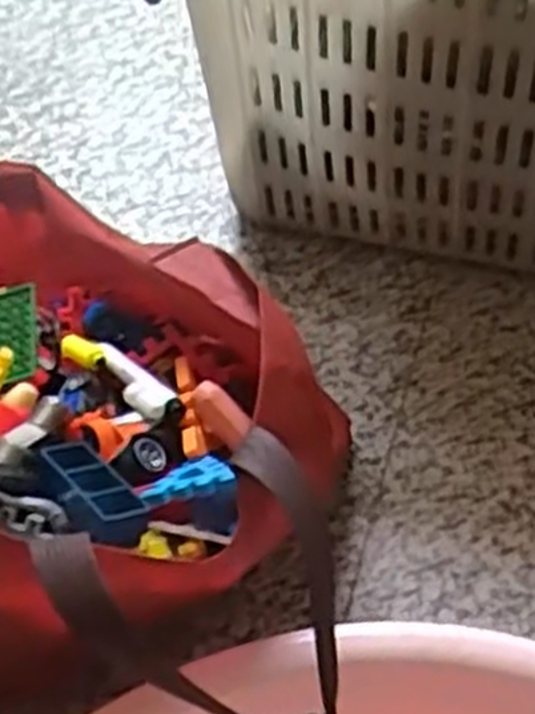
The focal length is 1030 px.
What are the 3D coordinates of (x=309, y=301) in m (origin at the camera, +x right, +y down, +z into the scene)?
(0.038, -0.048, 0.924)

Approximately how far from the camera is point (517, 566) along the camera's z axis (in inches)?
28.90

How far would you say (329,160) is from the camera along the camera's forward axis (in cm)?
86.9

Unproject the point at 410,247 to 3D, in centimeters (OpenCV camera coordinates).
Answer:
(13.0, -9.9, 94.3)

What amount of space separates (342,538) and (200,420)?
219mm

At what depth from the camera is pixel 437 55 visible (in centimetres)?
75.2

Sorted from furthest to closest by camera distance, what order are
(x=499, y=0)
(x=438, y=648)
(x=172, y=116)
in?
(x=172, y=116) > (x=499, y=0) > (x=438, y=648)

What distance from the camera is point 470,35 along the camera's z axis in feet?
2.402

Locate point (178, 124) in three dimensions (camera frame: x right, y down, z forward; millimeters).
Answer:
(-88, -236, 1105)

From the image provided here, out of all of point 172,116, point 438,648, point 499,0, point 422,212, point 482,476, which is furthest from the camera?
point 172,116

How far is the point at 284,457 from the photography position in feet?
1.528

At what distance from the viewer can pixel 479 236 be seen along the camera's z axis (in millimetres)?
895

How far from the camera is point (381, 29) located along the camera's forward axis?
75.4cm

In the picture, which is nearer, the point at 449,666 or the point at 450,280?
the point at 449,666

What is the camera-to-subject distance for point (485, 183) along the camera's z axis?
0.830m

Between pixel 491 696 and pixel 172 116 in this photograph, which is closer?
pixel 491 696

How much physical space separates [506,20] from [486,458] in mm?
319

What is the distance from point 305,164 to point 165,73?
33.4 centimetres

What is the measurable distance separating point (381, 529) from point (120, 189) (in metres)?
0.462

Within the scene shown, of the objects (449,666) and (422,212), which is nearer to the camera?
(449,666)

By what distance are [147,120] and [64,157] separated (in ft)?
0.320

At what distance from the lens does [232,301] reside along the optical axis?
573mm

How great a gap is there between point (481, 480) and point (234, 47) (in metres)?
0.391
